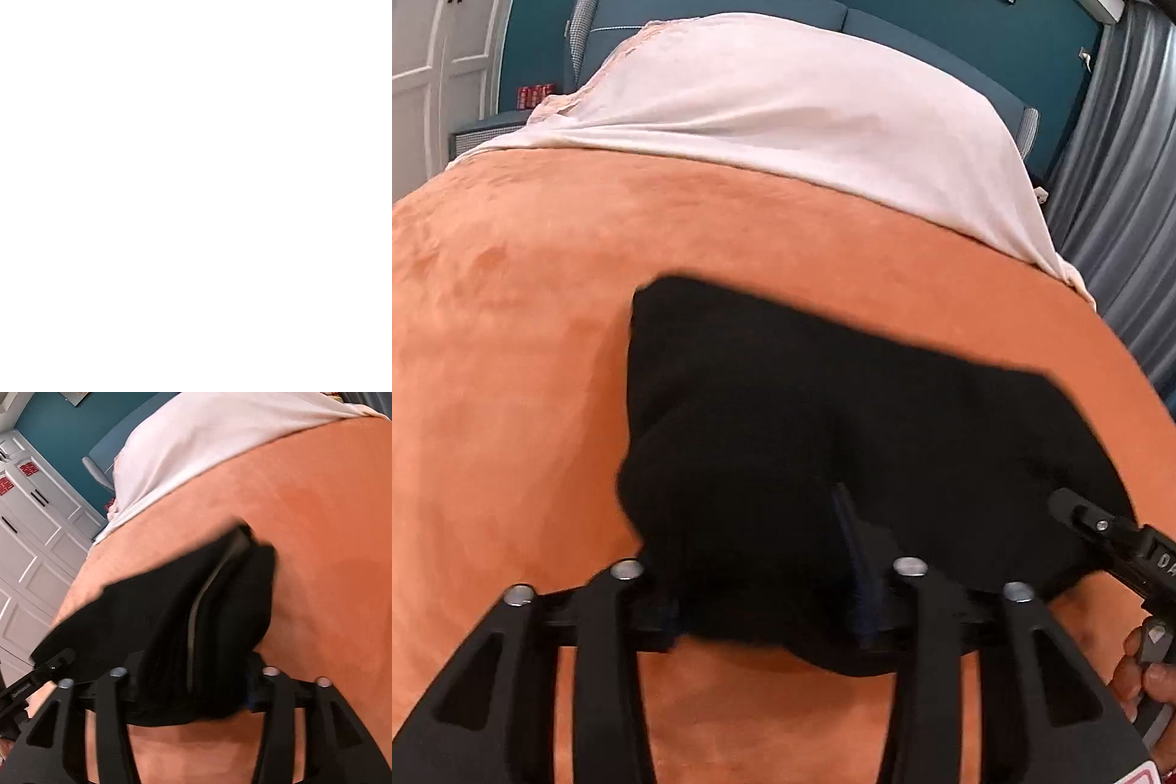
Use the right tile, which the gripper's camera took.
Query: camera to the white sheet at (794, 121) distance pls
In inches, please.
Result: 22.6 inches
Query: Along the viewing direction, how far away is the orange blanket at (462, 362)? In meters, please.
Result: 0.161 meters
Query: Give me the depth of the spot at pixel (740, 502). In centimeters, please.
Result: 10.3 centimeters
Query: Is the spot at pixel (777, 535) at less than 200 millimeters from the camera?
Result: yes
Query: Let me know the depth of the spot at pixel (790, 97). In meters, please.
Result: 0.554 meters
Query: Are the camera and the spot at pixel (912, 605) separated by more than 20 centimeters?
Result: no
